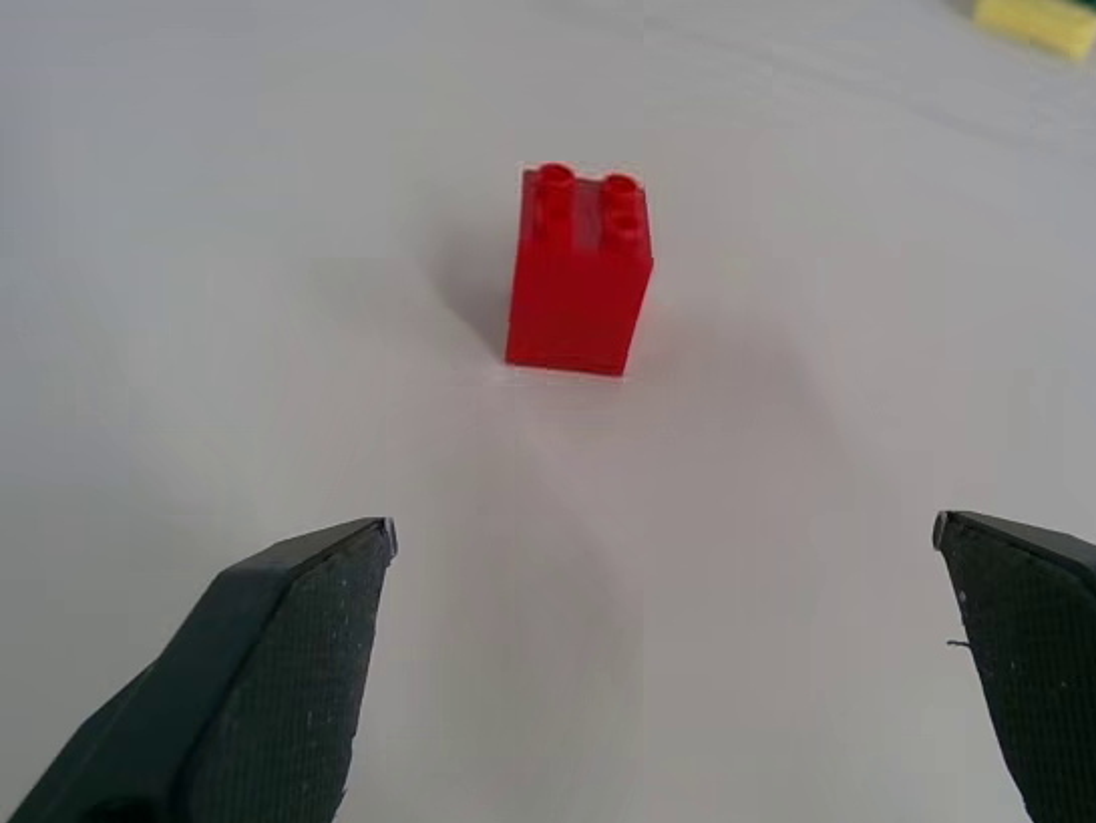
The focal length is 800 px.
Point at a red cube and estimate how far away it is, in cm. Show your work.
Position in the image: (580, 270)
Edges: (573, 371), (591, 178)
Size in pixels = √((591 − 573)² + (371 − 178)²) = 194 px
Real size ≈ 4.8 cm
Distance from the camera = focal length × real size ÷ size in pixels = 800 × 4.8 ÷ 194 = 19.8 cm
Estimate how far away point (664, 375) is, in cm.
20.8
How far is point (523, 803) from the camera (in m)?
0.130
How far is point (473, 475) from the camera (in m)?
0.176
